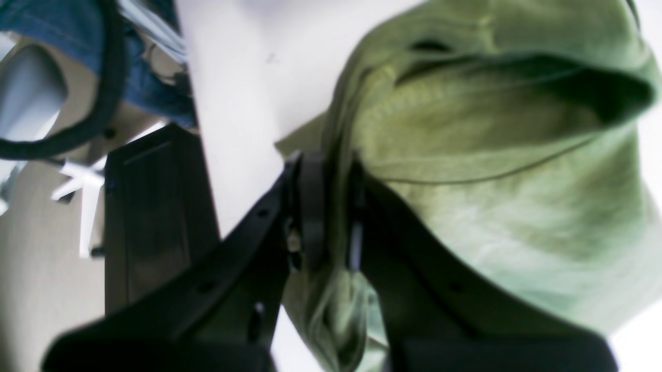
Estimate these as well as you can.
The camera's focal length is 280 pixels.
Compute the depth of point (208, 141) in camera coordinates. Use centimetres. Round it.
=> About 29 cm
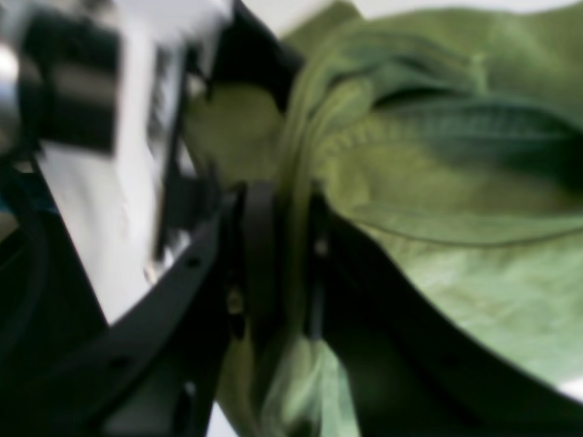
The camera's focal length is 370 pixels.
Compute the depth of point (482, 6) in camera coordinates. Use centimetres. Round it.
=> About 25 cm
